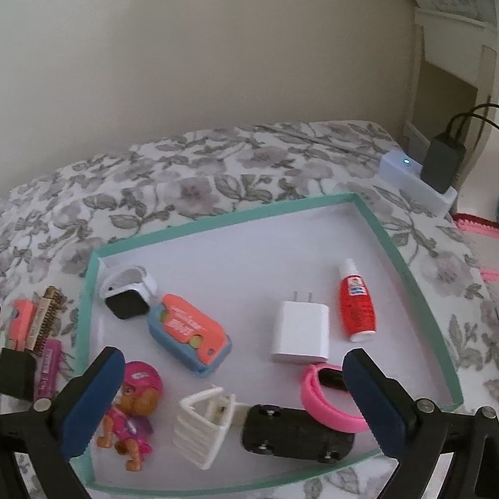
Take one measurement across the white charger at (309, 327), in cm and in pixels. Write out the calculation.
Physical span ≈ 4.0 cm
Edge pixels: (274, 326), (329, 329)
Apparent span = √((329 − 274)² + (329 − 326)²) = 55 px
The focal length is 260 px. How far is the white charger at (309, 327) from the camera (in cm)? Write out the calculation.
Distance = focal length × physical span / apparent span = 260 × 4.0 / 55 = 18.9 cm
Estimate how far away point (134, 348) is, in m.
0.217
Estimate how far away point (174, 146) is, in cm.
42.1
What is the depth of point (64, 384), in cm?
20.5
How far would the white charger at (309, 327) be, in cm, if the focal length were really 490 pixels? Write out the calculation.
Distance = focal length × physical span / apparent span = 490 × 4.0 / 55 = 35.6 cm
